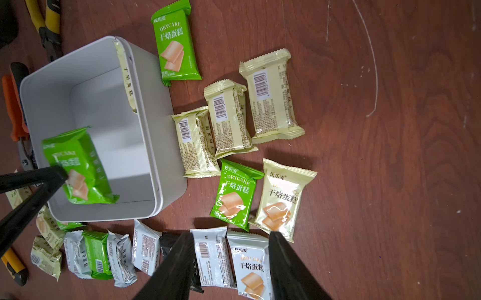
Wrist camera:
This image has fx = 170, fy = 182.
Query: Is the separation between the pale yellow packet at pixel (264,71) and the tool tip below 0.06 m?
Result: no
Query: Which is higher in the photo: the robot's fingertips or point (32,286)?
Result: In the photo, the robot's fingertips appear higher than point (32,286).
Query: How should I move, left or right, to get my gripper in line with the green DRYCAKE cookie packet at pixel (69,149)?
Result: Easy: left.
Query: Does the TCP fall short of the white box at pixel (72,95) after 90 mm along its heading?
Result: yes
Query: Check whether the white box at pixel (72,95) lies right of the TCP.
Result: no
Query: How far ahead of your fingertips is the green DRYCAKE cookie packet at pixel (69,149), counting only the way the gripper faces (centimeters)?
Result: Estimated 8.6 cm.
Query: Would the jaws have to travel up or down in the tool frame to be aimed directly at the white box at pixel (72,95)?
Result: To aim directly at the white box at pixel (72,95), the end effector must shift, in its own frame, up.
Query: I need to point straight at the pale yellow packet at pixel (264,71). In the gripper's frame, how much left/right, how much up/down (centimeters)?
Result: It's 2.9 cm right and 7.7 cm up in the gripper's frame.
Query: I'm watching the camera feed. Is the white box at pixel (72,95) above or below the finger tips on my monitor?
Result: In the shot, the white box at pixel (72,95) is above the finger tips.
